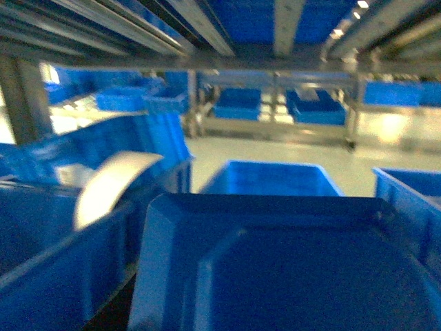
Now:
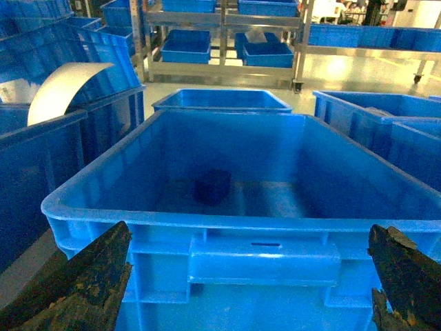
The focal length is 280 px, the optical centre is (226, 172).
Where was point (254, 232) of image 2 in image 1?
out of view
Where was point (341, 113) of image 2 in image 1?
[409, 203]
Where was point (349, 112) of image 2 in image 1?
[419, 206]
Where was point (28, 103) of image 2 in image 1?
[81, 188]
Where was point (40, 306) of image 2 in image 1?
on the gripper
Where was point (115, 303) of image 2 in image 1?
on the gripper
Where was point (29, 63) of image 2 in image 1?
[88, 151]
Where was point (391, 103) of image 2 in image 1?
out of view
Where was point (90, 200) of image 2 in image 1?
out of view
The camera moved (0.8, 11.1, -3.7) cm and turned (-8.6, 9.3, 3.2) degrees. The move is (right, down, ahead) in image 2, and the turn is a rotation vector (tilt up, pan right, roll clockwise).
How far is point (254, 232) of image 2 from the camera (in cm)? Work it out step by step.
Match in image 1: out of view, so can't triangulate
Depth by eye: about 19.0 cm
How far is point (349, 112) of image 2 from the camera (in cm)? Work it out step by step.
Match in image 1: (419, 206)
Lens distortion: small
With the camera's turn undone = (419, 206) rotated by (8.6, -9.3, -3.2) degrees = (358, 154)
Disparity in y = 154 - 112 = 42 px
Pixels from centre = 154 - 172 = -18 px
Depth = (focal length * move down - pixels from centre * move ahead) / disparity = (280 * 11.1 - (-18) * (-3.7)) / 42 = (3108 - 66.6) / 42 = 3041.4 / 42 = 72.4 cm
